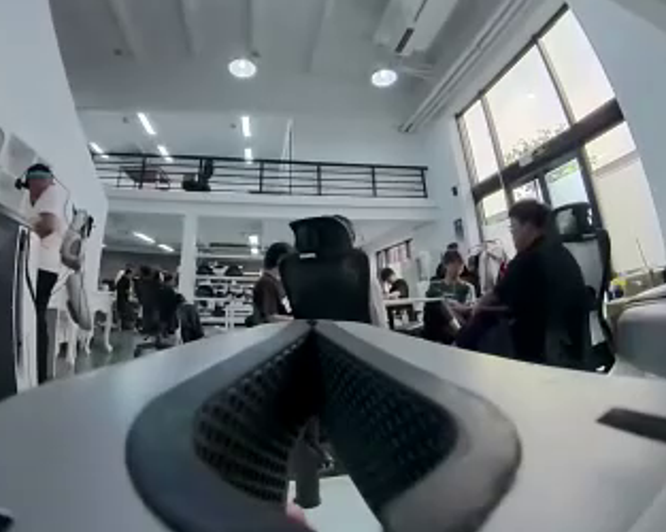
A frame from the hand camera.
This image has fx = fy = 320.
What's the 3D distance point (x=550, y=143) to point (x=375, y=245) in meters?
4.78m
between point (x=550, y=143) and point (x=177, y=167) which is further from camera
Point (x=177, y=167)
depth from camera for point (x=605, y=124)
(in meters)
3.25m
Any idea how far point (x=222, y=137) is from point (x=239, y=37) in meters?
2.28m
For this image, determine the depth of point (x=198, y=81). (in meters)
5.60m
dist point (x=605, y=124) to point (x=198, y=81) in meters?
7.21m
Which of point (x=239, y=37) and point (x=222, y=137) is the camera farther from?
Point (x=222, y=137)
What's the range from the camera to point (x=375, y=245) in meters?
8.23m
